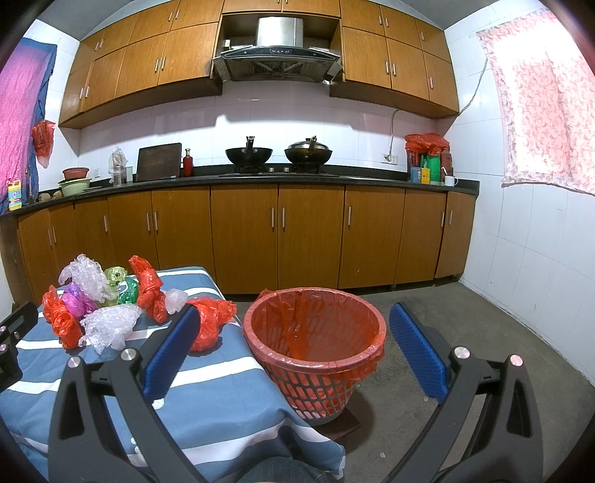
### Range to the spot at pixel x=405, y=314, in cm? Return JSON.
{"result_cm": 10}

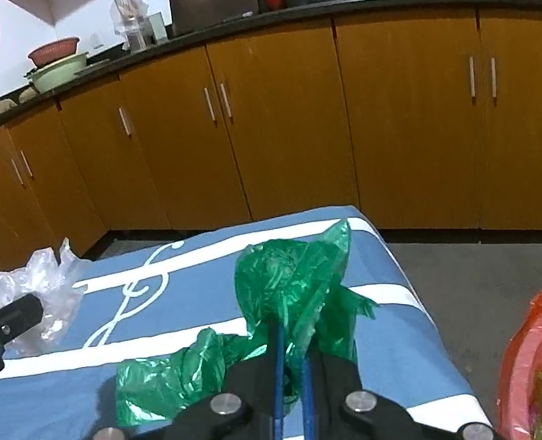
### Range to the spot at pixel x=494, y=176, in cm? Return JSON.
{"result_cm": 94}

